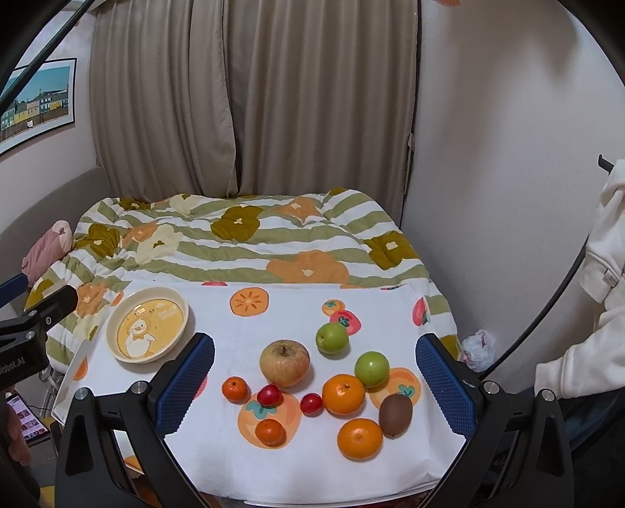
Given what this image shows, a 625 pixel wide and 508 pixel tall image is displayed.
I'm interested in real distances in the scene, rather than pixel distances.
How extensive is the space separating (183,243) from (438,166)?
125.5 centimetres

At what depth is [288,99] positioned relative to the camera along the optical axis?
1084 millimetres

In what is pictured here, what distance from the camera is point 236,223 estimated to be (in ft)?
3.481

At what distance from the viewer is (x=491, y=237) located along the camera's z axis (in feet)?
2.243

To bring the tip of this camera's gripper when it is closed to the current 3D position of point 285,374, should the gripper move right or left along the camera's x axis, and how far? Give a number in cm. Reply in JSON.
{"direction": "left", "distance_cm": 3.8}

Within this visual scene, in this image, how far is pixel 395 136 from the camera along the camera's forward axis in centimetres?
122.4

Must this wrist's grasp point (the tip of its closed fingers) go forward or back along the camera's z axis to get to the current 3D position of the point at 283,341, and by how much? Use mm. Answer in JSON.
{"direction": "forward", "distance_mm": 213}

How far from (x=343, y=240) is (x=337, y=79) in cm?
92.6

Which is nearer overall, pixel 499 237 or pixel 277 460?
pixel 277 460

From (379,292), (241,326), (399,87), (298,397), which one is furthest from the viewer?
(399,87)

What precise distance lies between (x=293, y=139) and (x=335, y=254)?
2.667 feet

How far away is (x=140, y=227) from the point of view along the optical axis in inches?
41.04

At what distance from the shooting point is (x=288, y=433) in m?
0.272

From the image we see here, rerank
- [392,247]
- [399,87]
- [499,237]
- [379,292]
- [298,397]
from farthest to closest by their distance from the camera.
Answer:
1. [399,87]
2. [392,247]
3. [499,237]
4. [379,292]
5. [298,397]

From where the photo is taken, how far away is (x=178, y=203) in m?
1.256

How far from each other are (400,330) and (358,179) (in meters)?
1.229

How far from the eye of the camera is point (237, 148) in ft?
3.907

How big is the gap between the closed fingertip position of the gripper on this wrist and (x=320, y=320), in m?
0.324

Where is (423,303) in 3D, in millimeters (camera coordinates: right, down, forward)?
(222, 74, 443)

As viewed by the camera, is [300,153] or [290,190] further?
[290,190]

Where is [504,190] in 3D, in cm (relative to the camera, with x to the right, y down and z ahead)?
(65.0, -26.0, 58.9)

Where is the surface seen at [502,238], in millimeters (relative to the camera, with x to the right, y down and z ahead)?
(648, -99, 625)

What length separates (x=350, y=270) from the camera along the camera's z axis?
0.834 m

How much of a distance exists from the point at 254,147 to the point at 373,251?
0.894 meters

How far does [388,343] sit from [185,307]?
1.253 ft

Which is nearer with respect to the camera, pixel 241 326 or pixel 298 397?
pixel 298 397

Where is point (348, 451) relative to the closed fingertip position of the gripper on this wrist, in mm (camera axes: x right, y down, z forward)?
(42, 190, 98)
